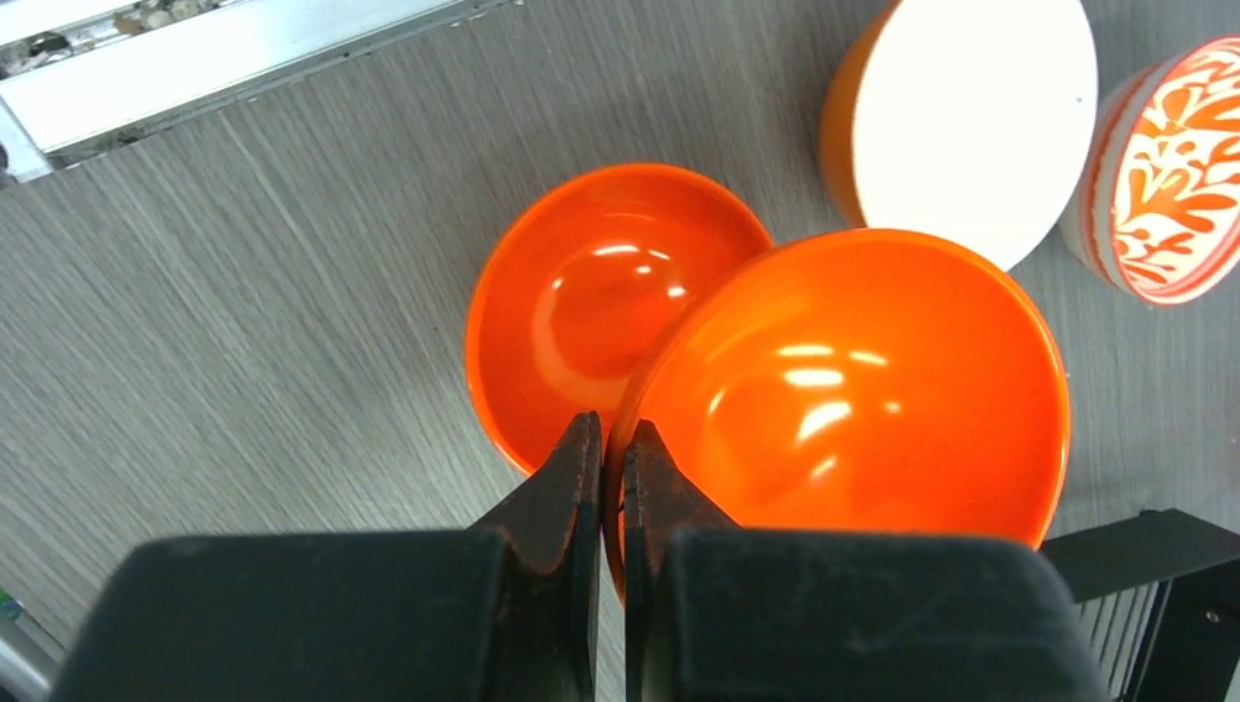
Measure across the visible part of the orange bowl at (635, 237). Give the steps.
Physical span ≈ 9.8 cm
Edge pixels: (480, 416), (696, 174)
Apparent span = sqrt((696 - 480)^2 + (416 - 174)^2) = 324 px
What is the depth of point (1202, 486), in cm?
46.3
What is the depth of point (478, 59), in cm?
21.6
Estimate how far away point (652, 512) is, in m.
0.086
